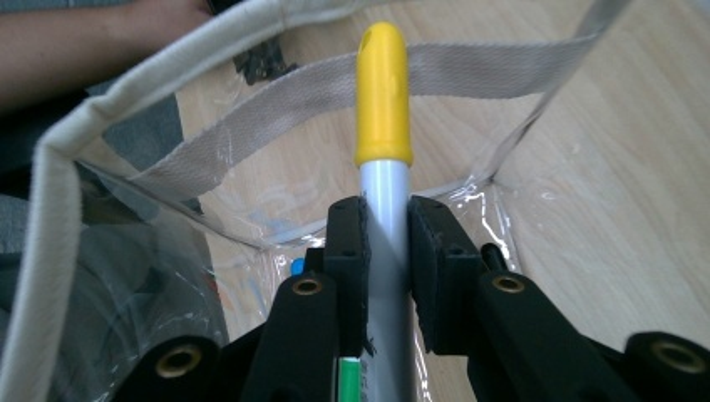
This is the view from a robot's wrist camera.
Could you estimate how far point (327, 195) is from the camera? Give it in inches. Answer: 12 inches.
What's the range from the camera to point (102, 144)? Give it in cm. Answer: 11 centimetres.
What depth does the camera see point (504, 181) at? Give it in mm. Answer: 293 millimetres.
